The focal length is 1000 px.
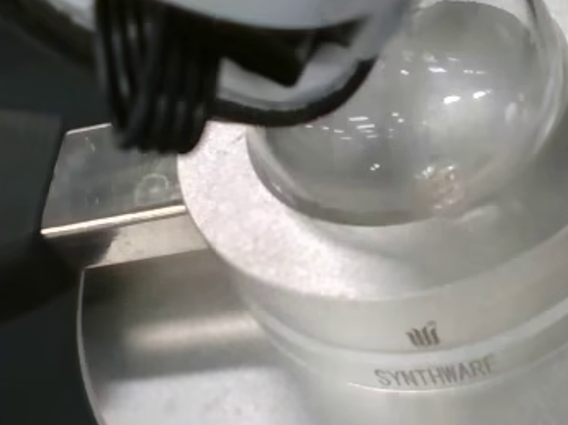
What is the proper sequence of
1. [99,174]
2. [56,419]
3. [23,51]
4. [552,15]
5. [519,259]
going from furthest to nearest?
[23,51]
[56,419]
[99,174]
[552,15]
[519,259]

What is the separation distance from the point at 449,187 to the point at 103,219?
64 mm

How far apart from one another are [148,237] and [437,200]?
5.8 centimetres

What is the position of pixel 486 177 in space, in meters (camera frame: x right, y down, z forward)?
(0.029, -0.005, 0.142)

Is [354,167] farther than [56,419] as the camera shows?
No

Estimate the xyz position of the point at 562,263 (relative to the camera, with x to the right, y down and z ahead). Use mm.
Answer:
(40, 7, 143)

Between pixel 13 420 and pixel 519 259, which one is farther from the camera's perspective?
pixel 13 420

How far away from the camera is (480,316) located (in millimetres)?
145

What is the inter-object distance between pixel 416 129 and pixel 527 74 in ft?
0.058

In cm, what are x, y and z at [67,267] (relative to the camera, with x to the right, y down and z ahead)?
(-3.9, 1.0, 18.2)

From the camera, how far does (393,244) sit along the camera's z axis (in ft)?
0.473

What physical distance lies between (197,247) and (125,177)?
0.058 feet

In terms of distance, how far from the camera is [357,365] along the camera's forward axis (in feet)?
0.515

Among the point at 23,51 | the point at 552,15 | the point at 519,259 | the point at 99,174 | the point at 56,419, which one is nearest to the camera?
the point at 519,259

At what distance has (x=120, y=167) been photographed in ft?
0.593

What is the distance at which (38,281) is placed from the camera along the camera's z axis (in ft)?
0.593

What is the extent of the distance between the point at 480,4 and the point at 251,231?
0.047 meters

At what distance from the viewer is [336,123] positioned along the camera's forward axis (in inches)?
5.69

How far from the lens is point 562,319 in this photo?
0.492 feet

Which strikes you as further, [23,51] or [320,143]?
[23,51]

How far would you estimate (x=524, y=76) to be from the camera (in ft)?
0.468

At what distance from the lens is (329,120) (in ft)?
0.474

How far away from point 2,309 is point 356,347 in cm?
6.8
